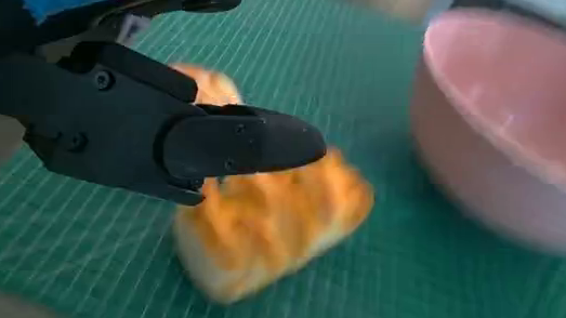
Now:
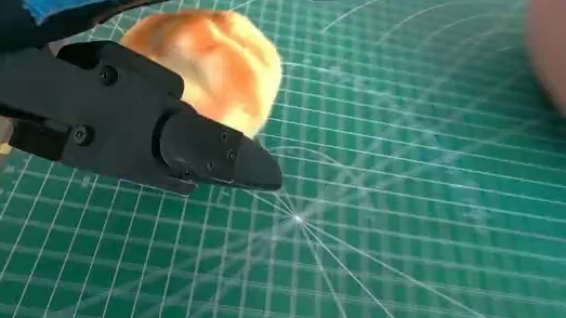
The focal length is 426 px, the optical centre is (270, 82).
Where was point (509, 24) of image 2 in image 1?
[410, 119]
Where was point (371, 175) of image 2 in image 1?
hidden
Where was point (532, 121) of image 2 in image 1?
[403, 183]
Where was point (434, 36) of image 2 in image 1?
[346, 116]
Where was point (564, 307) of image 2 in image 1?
[379, 298]
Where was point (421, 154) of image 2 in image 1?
hidden
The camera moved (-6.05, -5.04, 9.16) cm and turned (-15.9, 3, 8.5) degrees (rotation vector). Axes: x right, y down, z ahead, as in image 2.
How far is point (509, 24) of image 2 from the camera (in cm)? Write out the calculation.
Match in image 1: (410, 119)
Lens distortion: small
Corrected for the turn = (410, 119) rotated by (15.9, -3, -8.5) degrees = (383, -19)
Disparity in x = 383 − 509 = -126 px
Pixels from centre = 383 − 270 = 113 px
Depth = (focal length × move right − pixels from centre × move ahead) ÷ disparity = (426 × (-6.05) − 113 × 9.16) ÷ (-126) = (-2577.3 − 1035.08) ÷ (-126) = -3612.38 ÷ (-126) = 28.7 cm
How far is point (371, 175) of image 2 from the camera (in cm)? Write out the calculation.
Match in image 1: hidden, so can't triangulate
Depth by eye ≈ 19.5 cm
